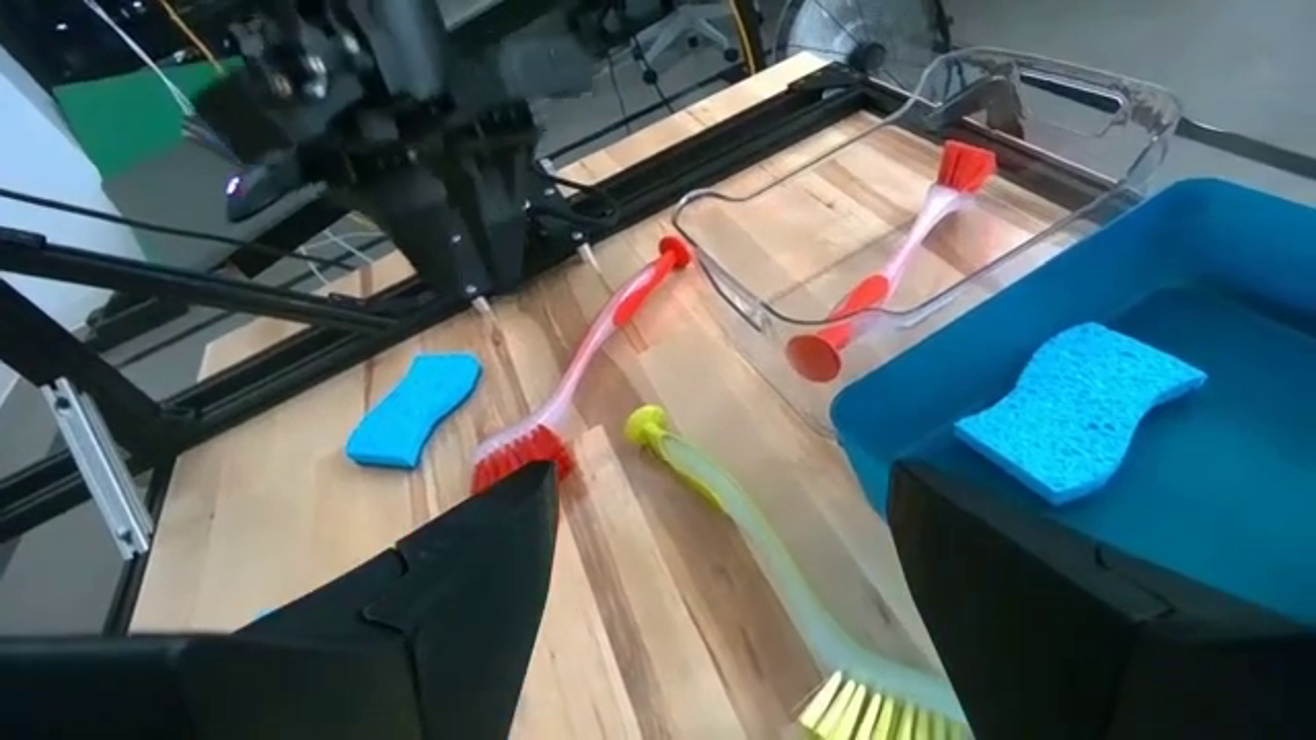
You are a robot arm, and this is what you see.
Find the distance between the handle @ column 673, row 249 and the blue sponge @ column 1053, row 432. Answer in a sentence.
The handle @ column 673, row 249 and the blue sponge @ column 1053, row 432 sit about 0.323 m from each other.
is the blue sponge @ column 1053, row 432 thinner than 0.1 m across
Yep
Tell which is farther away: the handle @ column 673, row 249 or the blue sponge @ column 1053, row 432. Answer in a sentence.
In this photo, of the handle @ column 673, row 249 and the blue sponge @ column 1053, row 432, the more distant one is the handle.
